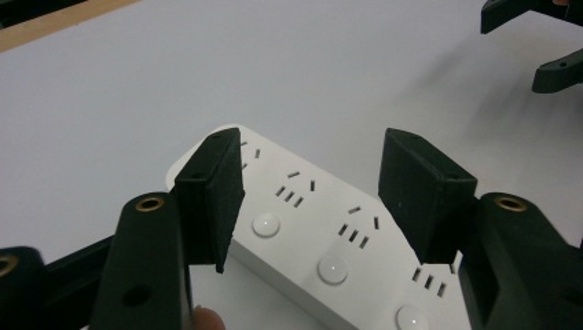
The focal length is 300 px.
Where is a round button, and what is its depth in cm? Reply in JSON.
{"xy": [333, 268], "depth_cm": 15.0}
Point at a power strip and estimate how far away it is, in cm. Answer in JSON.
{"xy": [318, 238], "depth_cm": 16.1}
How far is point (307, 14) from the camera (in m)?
0.374
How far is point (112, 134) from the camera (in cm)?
24.8
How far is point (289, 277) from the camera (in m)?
0.149
